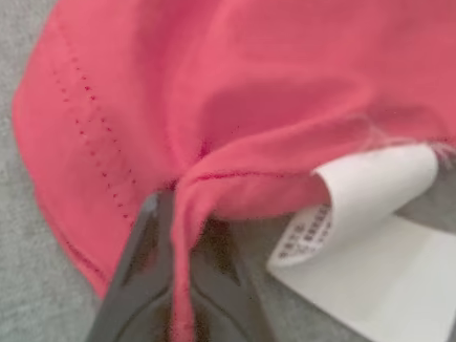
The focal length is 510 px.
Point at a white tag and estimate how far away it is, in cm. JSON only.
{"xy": [376, 268], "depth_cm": 9.7}
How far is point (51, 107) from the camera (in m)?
0.103
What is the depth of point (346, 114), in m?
0.100
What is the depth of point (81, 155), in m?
0.100
